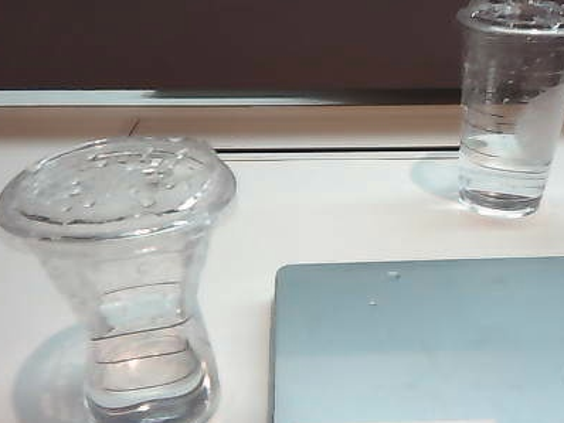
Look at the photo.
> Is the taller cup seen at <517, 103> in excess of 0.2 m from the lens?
yep
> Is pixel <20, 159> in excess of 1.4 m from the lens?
nope
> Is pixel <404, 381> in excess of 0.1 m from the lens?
yep
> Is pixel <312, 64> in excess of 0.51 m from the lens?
yep
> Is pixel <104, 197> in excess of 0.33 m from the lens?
nope
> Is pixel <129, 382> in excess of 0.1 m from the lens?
yep
